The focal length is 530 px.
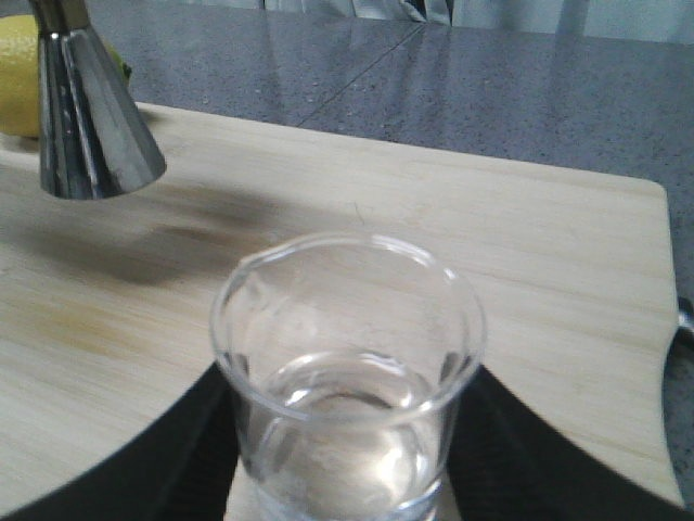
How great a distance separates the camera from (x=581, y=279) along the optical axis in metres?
0.191

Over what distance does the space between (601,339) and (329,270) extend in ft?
0.300

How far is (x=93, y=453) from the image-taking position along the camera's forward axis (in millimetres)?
140

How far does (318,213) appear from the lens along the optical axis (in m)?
0.234

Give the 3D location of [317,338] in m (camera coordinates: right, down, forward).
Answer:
(-0.010, 0.026, 0.152)

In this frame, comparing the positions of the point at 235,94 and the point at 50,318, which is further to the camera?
the point at 235,94

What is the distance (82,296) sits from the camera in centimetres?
19.2

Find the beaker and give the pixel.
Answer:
[347, 368]

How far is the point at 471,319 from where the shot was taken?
6.88 inches

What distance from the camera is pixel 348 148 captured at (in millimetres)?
287

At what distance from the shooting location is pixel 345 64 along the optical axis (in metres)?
0.462

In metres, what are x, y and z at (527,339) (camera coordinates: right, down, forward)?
(0.056, 0.028, 0.168)

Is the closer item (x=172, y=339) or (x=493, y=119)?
(x=172, y=339)

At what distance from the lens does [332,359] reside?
0.151 m

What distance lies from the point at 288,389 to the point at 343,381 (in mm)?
15

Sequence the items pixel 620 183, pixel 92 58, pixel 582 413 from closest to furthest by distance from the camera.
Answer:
pixel 582 413
pixel 92 58
pixel 620 183

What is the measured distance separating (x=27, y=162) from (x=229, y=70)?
0.713 feet

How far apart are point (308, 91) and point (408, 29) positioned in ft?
0.657
